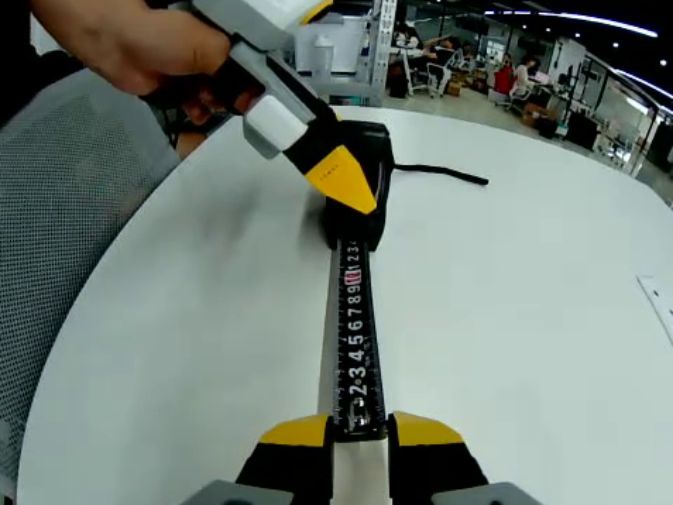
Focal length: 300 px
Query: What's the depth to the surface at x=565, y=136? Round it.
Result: 319 cm
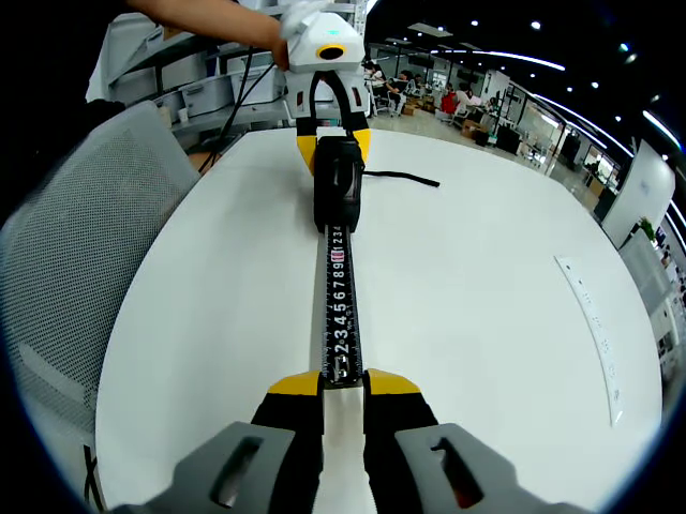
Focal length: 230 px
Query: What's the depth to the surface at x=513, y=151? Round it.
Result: 326 cm
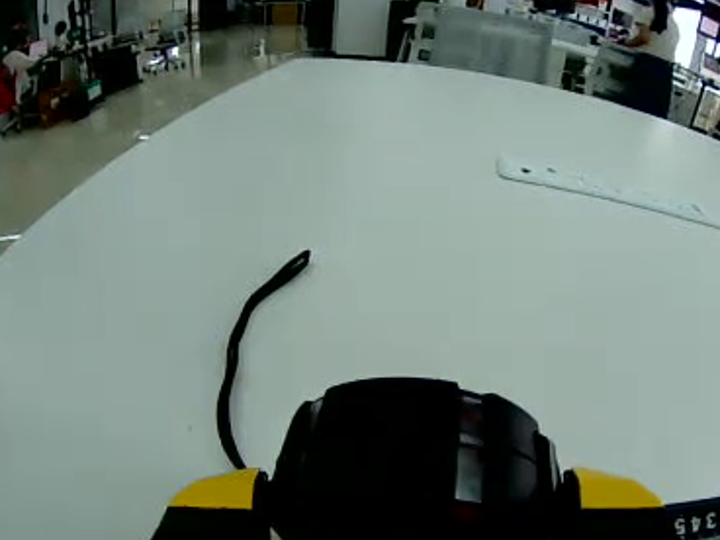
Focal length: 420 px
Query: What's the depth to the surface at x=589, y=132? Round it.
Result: 56 cm
